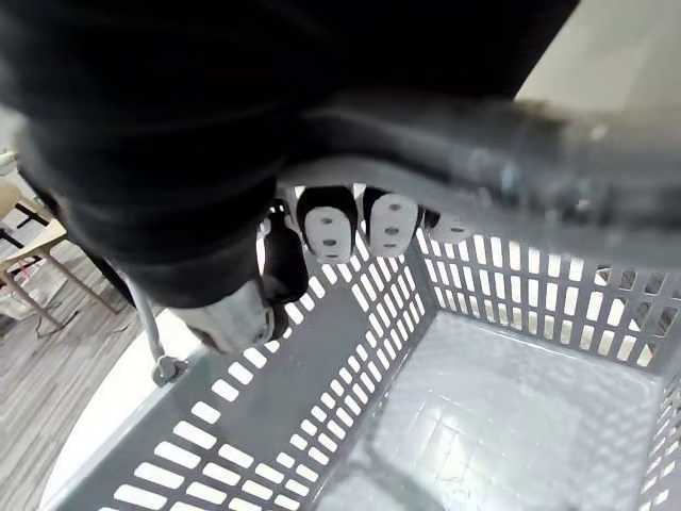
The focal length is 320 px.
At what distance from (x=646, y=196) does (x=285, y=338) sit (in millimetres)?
196

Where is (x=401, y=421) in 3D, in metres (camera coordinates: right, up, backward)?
(0.063, -0.138, -0.291)

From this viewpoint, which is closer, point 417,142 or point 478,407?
point 417,142

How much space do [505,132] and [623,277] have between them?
0.226m

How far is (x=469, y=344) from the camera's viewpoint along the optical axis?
32.1 cm

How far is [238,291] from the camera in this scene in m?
0.078

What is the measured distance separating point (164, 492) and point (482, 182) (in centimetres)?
20.0

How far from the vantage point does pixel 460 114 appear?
0.067 metres

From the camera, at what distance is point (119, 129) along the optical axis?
4.7 centimetres

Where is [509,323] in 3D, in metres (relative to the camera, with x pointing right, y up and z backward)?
(0.170, -0.053, -0.308)

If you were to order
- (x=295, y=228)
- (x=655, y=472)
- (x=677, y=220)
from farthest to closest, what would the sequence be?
1. (x=655, y=472)
2. (x=295, y=228)
3. (x=677, y=220)

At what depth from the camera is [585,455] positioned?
0.230 meters

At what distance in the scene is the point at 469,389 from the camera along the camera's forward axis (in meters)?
0.290

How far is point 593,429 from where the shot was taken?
0.784ft

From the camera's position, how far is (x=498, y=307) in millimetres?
304

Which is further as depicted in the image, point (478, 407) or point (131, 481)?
point (478, 407)

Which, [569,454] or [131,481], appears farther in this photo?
[569,454]

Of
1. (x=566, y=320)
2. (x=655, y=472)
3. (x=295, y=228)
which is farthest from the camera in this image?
(x=566, y=320)

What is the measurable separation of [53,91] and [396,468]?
0.308m

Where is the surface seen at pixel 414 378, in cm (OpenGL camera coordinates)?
(8.1, -10.8, -31.3)

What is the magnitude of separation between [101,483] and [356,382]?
0.190 m

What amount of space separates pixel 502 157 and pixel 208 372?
0.177 metres

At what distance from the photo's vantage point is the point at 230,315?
0.265ft
